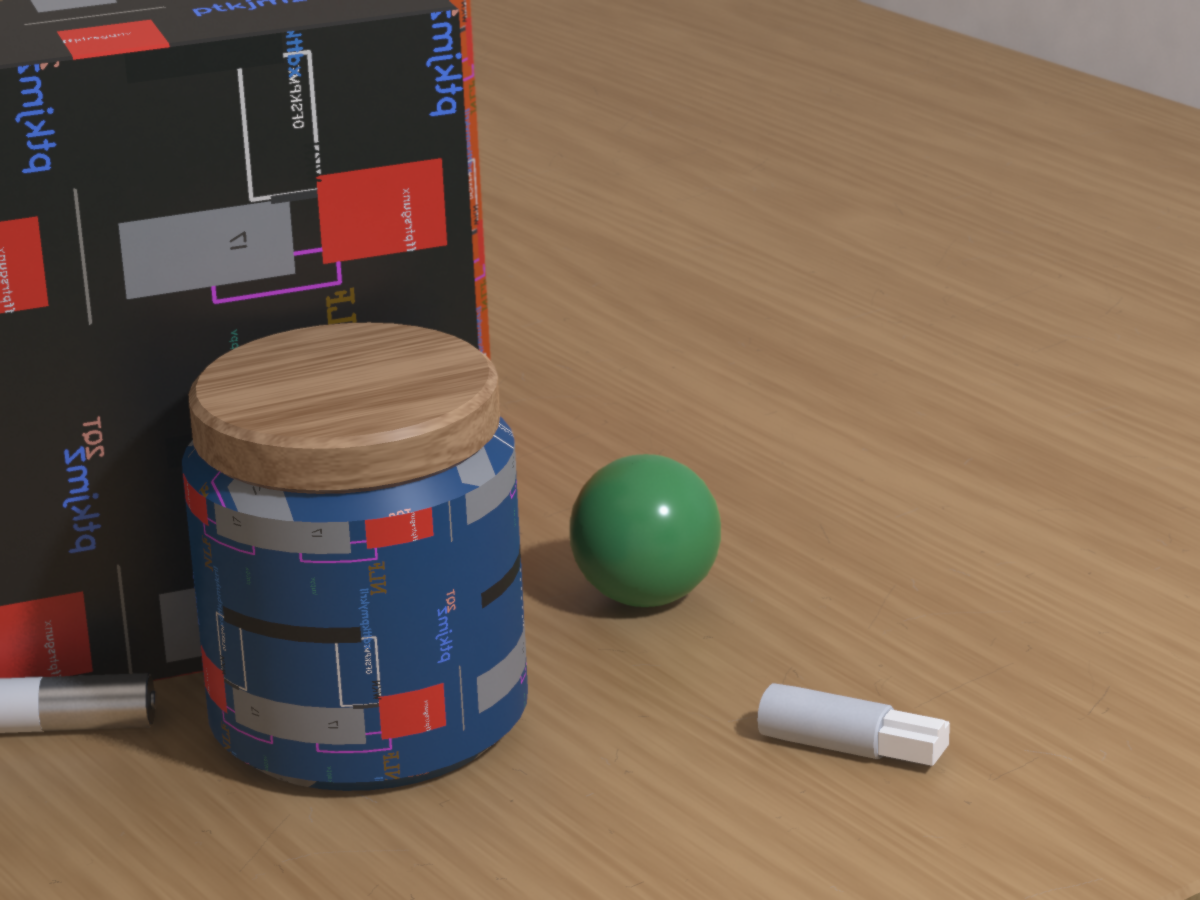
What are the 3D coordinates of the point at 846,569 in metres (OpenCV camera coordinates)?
(0.071, 0.034, 0.870)

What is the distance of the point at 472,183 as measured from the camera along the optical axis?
0.951 m

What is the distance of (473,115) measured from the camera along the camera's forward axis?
0.945m

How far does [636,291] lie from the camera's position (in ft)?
3.531

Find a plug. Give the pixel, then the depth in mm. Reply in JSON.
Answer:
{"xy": [850, 725], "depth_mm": 767}

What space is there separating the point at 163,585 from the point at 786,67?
1.883ft

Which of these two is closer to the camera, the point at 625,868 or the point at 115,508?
the point at 625,868

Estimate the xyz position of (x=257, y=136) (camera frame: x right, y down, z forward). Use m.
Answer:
(-0.088, -0.080, 0.774)

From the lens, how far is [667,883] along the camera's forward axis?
0.722m

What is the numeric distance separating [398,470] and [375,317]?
0.275ft

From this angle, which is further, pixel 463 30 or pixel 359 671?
pixel 463 30

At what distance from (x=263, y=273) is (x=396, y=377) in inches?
2.17

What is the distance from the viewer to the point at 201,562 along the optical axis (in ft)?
2.488

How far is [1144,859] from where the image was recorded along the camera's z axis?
2.376ft

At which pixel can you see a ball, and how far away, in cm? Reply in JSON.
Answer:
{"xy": [645, 530], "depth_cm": 82.8}

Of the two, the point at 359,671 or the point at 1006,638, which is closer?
the point at 359,671

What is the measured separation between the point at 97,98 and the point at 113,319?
59 mm

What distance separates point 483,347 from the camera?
97.5 centimetres

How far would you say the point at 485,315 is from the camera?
97.3 cm
